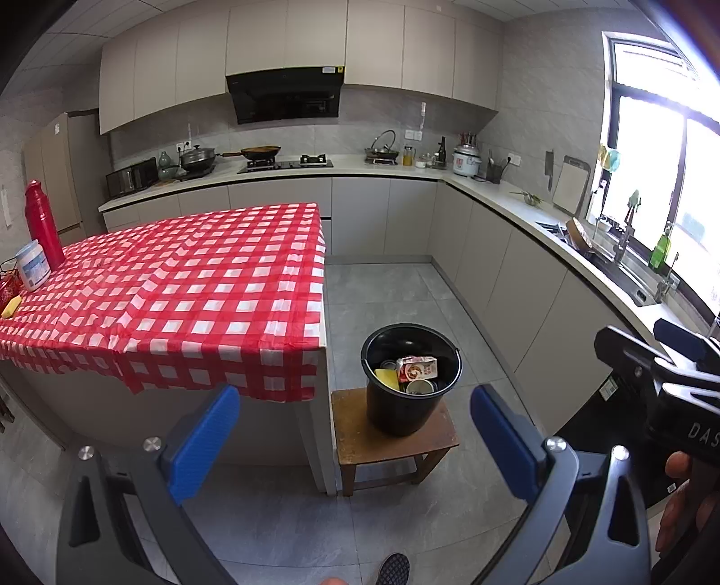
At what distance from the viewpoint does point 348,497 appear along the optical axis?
92.9 centimetres

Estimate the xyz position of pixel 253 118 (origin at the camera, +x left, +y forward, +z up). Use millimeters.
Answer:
(851, 1857, 1630)

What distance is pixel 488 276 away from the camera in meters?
1.552

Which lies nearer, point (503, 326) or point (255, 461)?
point (255, 461)

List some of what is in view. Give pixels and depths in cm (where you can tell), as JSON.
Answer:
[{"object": "low wooden stool", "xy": [387, 443], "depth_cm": 71.4}, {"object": "red flask", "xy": [43, 223]}, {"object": "desk", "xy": [189, 288], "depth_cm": 48.8}, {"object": "white tub", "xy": [33, 270]}, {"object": "yellow sponge", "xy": [10, 307]}, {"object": "black bucket", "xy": [407, 405], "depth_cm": 58.3}]

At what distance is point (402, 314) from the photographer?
1.874m

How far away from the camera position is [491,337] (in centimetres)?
157.4

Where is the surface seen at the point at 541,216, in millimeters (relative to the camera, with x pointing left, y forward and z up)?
(-1147, 1308, 548)

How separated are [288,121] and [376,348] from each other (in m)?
2.255

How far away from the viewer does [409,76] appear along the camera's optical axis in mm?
1558

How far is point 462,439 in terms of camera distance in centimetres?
114.6

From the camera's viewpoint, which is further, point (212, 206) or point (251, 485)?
point (212, 206)

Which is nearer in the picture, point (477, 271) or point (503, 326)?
point (503, 326)

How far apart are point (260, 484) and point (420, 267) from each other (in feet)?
6.801

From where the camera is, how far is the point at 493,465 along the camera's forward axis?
1.014m

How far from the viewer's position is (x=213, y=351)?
0.367 metres

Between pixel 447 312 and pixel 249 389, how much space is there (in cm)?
172.0

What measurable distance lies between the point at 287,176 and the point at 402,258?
1.209m
